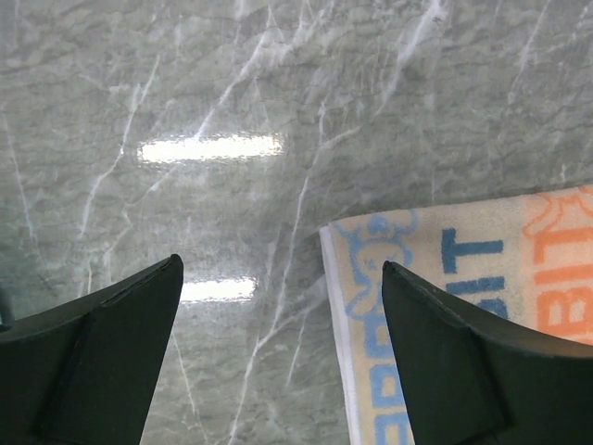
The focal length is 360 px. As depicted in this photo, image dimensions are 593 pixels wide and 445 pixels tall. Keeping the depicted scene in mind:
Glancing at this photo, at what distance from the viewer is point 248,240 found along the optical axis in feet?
0.815

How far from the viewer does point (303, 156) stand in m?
0.240

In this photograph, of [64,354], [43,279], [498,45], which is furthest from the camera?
[43,279]

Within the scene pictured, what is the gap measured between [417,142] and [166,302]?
0.186 m

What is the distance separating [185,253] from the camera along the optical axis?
25.0 centimetres

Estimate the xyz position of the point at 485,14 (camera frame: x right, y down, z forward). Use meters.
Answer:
(0.121, -0.133, 0.227)

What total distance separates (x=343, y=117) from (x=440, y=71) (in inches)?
2.71

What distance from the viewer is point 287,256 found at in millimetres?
251

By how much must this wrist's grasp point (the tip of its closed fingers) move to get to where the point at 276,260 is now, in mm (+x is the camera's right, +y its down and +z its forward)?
(-7, 7, 102)

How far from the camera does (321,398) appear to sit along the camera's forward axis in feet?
0.875

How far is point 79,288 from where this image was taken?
9.96 inches

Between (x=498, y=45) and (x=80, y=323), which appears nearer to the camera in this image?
(x=80, y=323)

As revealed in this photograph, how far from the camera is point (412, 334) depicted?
0.110 metres

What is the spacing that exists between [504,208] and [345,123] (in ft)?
0.403

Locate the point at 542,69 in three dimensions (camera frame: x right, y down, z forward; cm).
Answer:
(16.0, -10.1, 23.2)

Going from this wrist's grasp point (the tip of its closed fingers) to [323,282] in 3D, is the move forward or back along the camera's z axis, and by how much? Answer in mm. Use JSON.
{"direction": "forward", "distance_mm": 105}

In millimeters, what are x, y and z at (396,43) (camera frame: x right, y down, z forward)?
(64, -116, 230)

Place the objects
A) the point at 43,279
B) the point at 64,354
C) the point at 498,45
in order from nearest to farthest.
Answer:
1. the point at 64,354
2. the point at 498,45
3. the point at 43,279

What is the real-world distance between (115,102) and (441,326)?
236 mm

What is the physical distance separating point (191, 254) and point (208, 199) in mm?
40

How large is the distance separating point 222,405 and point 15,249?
184 millimetres

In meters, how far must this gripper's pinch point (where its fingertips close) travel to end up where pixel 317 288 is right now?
0.111

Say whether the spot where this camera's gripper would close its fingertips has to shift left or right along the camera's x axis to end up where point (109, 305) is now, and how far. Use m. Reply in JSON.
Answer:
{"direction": "left", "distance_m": 0.042}

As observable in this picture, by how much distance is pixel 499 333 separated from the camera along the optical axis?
3.04 inches

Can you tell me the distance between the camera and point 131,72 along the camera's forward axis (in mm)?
231

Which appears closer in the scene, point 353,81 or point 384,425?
point 353,81

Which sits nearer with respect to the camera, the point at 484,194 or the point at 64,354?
the point at 64,354
